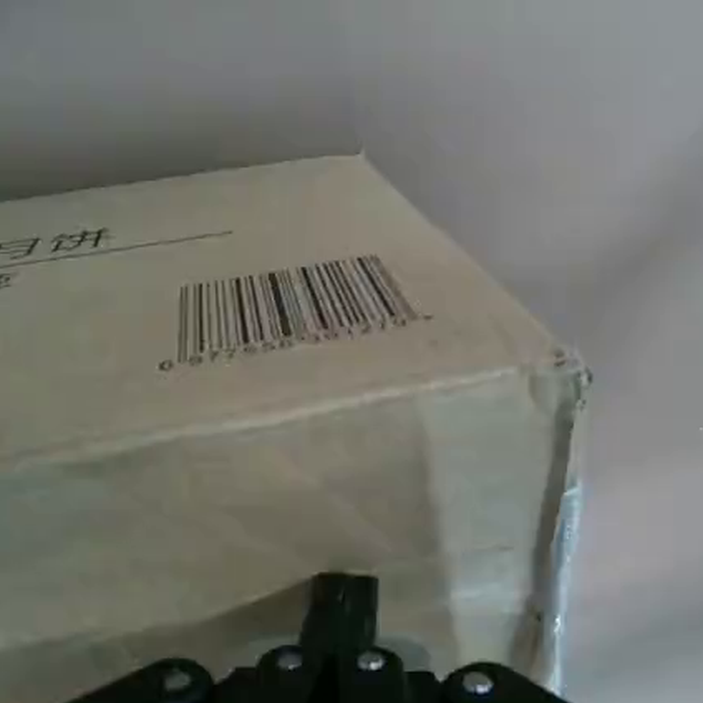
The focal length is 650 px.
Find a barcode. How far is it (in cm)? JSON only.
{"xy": [317, 302], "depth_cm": 16.1}
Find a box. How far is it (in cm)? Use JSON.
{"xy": [158, 402], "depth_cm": 13.0}
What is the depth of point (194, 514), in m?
0.134
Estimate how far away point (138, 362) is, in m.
0.143
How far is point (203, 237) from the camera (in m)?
0.206
